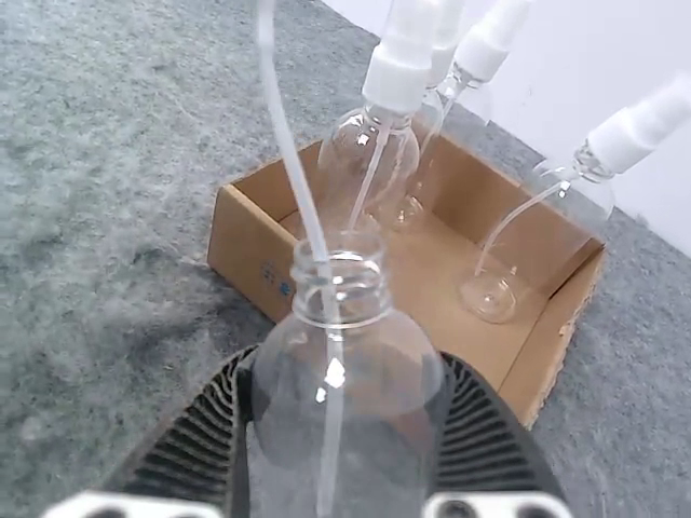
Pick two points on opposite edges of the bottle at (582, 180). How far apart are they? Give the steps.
Real size ≈ 13.7 cm
Edge pixels: (479, 316), (646, 97)
Size in the image = √((646 − 479)² + (316 − 97)²) = 275 px
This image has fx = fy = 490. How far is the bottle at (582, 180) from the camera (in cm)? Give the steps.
Distance = focal length × real size / size in the image = 490 × 13.7 / 275 = 24.4 cm
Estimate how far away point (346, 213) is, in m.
0.21
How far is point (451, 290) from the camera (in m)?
0.29
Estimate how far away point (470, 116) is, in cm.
25.7
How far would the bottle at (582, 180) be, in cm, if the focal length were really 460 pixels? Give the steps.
Distance = focal length × real size / size in the image = 460 × 13.7 / 275 = 22.9 cm
